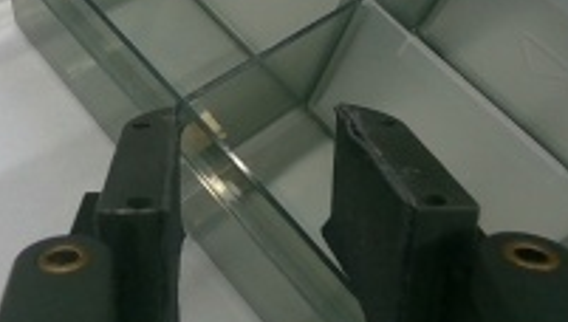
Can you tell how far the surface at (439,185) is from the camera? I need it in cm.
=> Approx. 7.5 cm
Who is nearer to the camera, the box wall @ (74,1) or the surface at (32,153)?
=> The box wall @ (74,1)
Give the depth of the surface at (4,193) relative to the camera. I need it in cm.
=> Approx. 12.8 cm
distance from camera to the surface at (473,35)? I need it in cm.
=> Approx. 17.1 cm
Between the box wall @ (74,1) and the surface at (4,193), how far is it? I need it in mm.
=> Approx. 54 mm
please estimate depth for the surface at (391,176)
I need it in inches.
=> Approx. 3.0 in
